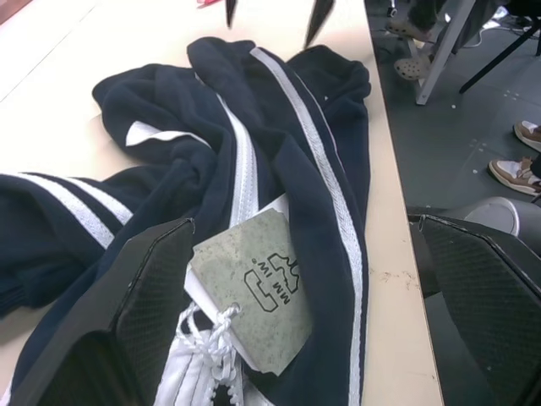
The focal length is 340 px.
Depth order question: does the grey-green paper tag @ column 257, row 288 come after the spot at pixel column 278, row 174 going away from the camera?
Nope
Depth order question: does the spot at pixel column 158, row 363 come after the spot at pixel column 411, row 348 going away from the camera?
Nope
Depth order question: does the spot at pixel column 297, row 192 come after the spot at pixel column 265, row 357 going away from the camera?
Yep
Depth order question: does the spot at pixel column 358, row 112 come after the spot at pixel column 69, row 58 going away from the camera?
Nope
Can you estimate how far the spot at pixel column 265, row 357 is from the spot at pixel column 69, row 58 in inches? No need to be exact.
16
